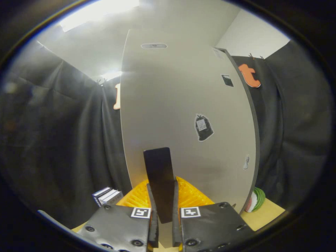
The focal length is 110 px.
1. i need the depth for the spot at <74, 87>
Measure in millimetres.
Its depth is about 555 millimetres.
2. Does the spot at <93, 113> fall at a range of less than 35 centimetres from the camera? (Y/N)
N
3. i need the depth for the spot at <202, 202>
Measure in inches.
I'd estimate 3.0 inches.
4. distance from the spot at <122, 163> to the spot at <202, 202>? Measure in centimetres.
About 83.0 centimetres.
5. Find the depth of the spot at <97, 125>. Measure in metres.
Close to 0.804 metres.
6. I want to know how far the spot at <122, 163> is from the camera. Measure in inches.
The camera is 30.5 inches from the spot at <122, 163>.
